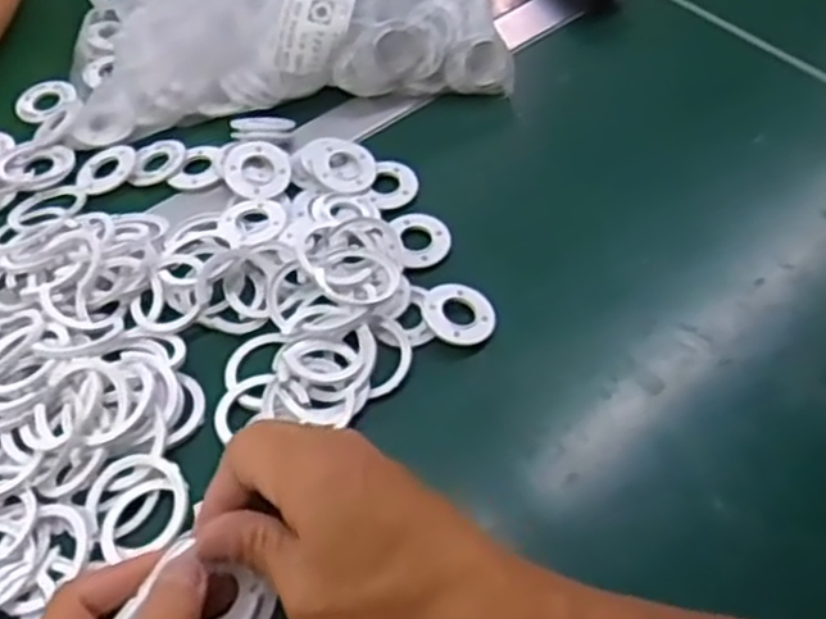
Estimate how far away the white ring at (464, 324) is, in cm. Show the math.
Edges: (422, 315), (496, 315)
Physical size ≈ 4.5 cm
Apparent size = 496 - 422 = 74 px
Focal length ≈ 870 px
Depth = focal length · physical size / apparent size = 870 · 4.5 / 74 = 52.9 cm
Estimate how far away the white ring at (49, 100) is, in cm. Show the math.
Edges: (17, 117), (72, 85)
Physical size ≈ 5.0 cm
Apparent size = √((72 - 17)² + (117 - 85)²) = 64 px
Depth = focal length · physical size / apparent size = 870 · 5.0 / 64 = 68.0 cm
